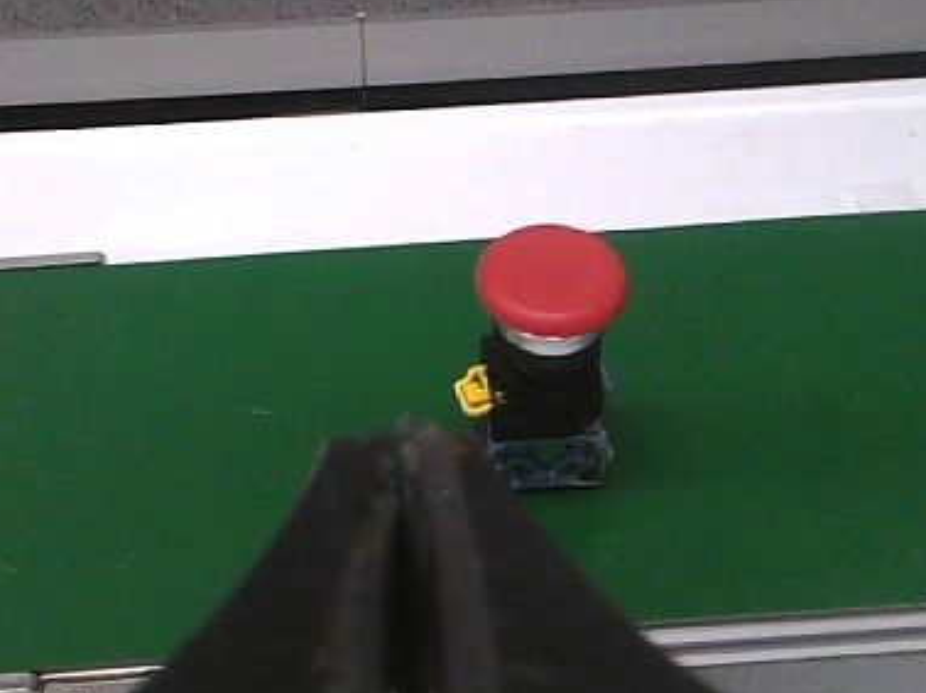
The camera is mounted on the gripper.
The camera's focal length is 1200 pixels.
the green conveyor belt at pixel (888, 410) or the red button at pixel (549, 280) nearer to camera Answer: the red button
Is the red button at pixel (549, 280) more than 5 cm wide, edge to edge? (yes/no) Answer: no
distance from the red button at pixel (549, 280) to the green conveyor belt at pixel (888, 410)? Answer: 5.0 in
